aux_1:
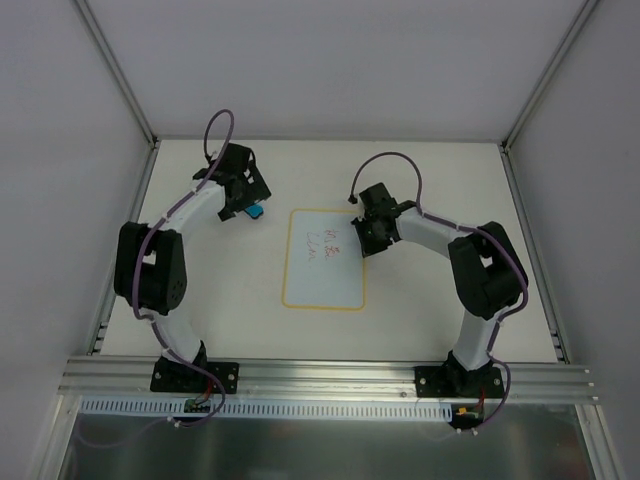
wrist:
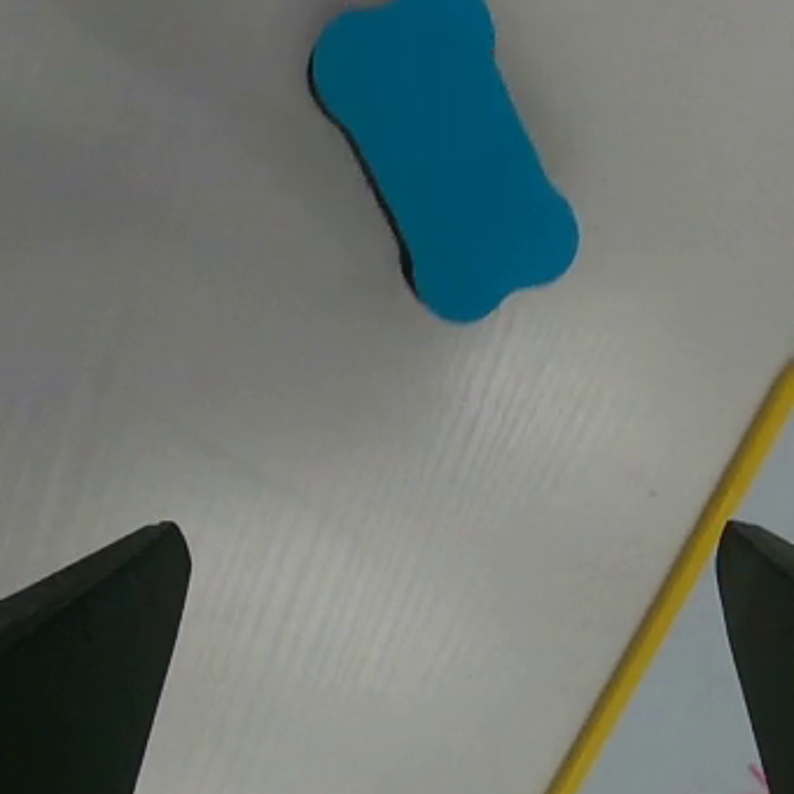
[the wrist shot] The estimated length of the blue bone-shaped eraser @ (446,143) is 68mm.
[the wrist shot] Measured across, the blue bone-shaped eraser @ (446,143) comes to 36mm.
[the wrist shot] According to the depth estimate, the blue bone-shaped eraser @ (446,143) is 200mm from the camera.
